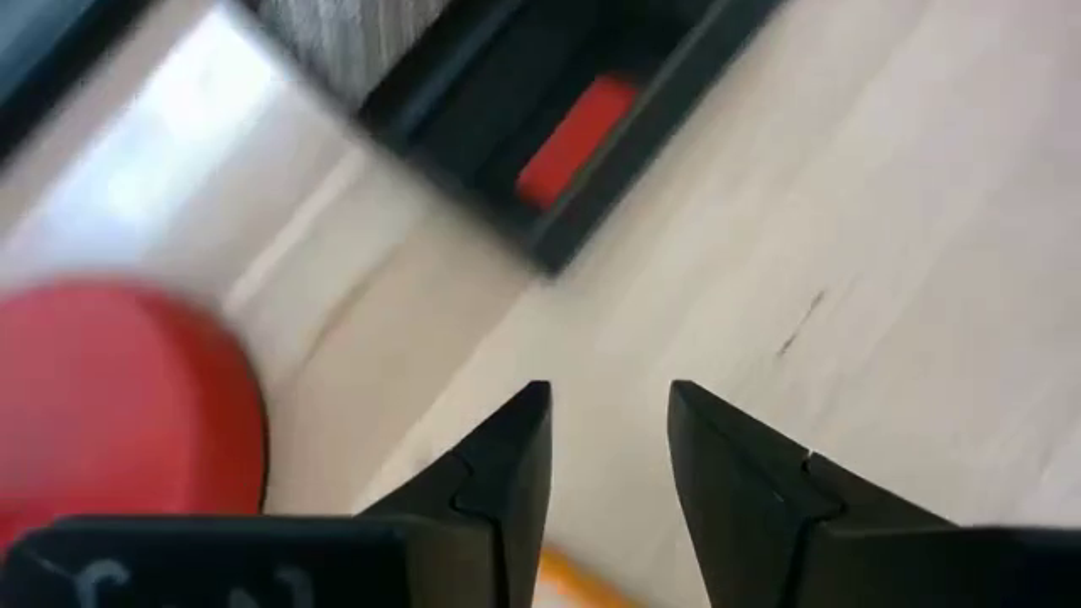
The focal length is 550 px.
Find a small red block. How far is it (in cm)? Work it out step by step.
Pixel: (575, 139)
Opposite edges: (525, 200), (623, 80)
Apparent size = sqrt((623 - 525)^2 + (200 - 80)^2) = 155 px
Real size: about 5.3 cm
Depth = focal length * real size / apparent size = 550 * 5.3 / 155 = 18.8 cm
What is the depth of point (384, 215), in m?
0.201
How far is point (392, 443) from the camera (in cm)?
17.8
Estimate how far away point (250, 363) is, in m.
0.196
